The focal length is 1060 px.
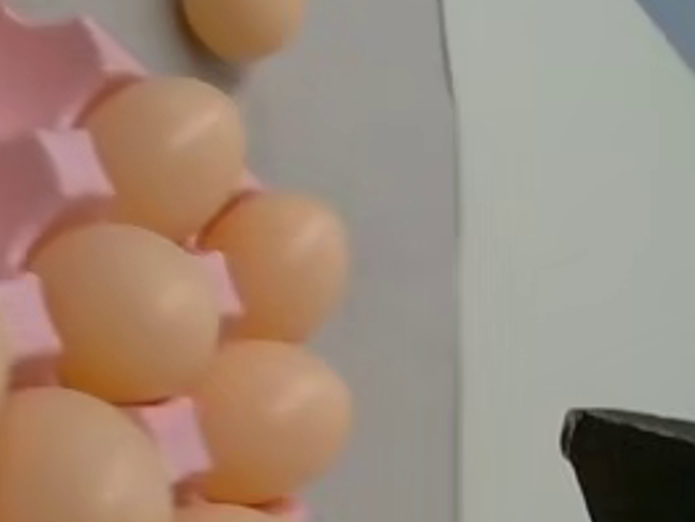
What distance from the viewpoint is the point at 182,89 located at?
0.259m

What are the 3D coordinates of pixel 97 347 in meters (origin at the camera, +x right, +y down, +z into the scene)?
(-0.051, 0.017, 0.210)

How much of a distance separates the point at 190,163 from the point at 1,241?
0.172 feet

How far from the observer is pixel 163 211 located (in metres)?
0.249

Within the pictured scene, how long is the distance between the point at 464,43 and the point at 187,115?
282mm

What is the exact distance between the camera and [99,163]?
0.244m

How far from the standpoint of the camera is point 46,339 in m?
0.202

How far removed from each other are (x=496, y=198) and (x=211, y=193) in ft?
0.798

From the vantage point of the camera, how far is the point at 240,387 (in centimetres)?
24.1

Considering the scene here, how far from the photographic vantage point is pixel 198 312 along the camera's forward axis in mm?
223

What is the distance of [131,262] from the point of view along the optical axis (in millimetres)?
218

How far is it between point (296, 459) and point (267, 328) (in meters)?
0.039

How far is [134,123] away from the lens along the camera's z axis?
249 mm

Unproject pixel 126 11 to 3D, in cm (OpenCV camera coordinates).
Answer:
(-6.7, -7.5, 32.0)

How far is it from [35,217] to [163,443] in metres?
0.056

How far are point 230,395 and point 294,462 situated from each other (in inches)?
0.87

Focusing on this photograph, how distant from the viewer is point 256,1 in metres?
0.328

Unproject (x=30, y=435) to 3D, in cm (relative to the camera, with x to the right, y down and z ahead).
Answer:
(-5.7, 3.2, 18.4)
